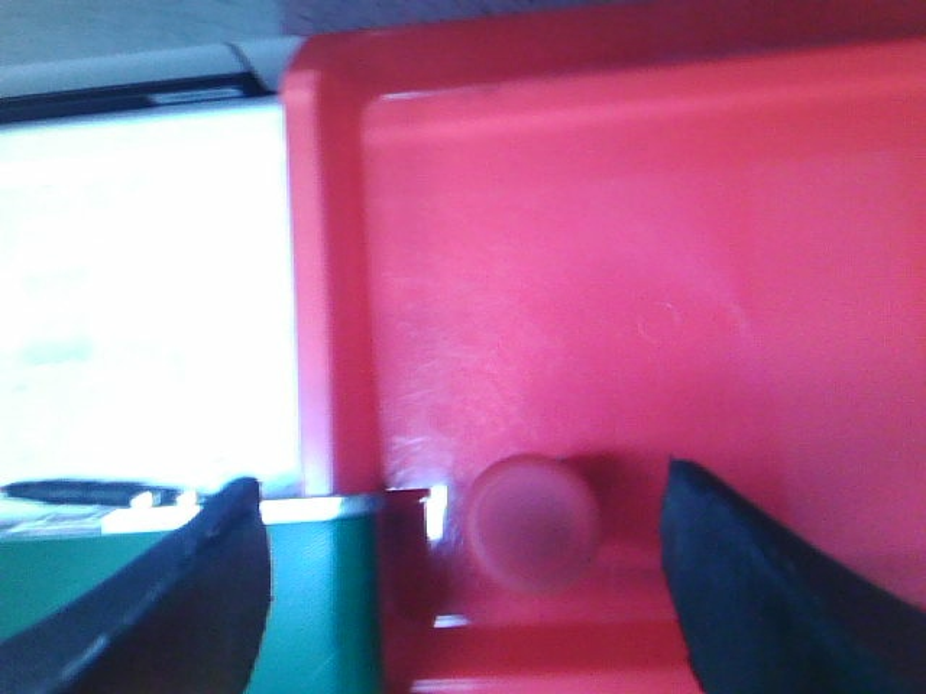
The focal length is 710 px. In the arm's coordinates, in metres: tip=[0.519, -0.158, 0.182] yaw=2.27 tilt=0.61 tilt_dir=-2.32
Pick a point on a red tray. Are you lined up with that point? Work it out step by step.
Red tray: at (609, 239)
Where the gripper would land if it went straight down: (500, 518)
Offset right in the image ≈ 0.043 m
Offset up in the image ≈ 0.105 m
Image right, in the arm's axes = (cos(yaw), sin(yaw)) = (cos(2.27), sin(2.27)) = (-0.644, 0.765)
Image up, in the arm's axes = (-sin(yaw), cos(yaw)) = (-0.765, -0.644)
Move = offset right × image right + offset up × image up = 0.043 × (-0.644, 0.765) + 0.105 × (-0.765, -0.644) = (-0.108, -0.035) m
New position = tip + move = (0.519, -0.158) + (-0.108, -0.035) = (0.411, -0.193) m
Distance to move = √((-0.108)² + (-0.035)²) = 0.114 m
Lined up (within 0.02 m)? 0.114 ≥ 0.02, so no
